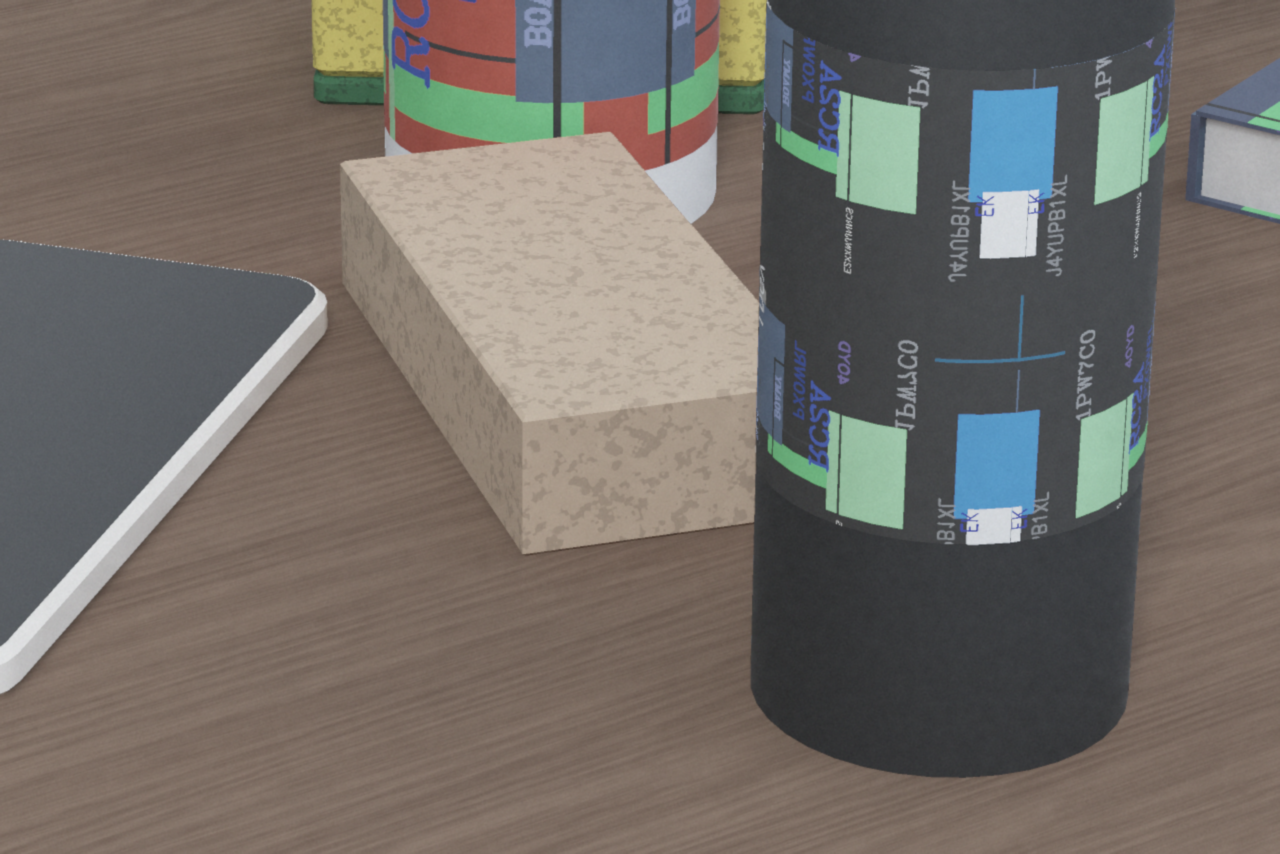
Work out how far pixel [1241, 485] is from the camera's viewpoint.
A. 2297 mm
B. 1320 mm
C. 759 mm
C. 759 mm
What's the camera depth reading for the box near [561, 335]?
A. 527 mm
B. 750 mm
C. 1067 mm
B. 750 mm
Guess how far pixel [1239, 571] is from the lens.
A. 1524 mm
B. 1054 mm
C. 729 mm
C. 729 mm
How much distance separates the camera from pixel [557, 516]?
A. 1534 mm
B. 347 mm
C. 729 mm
C. 729 mm
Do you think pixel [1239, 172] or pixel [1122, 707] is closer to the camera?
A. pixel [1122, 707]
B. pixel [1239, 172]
A. pixel [1122, 707]
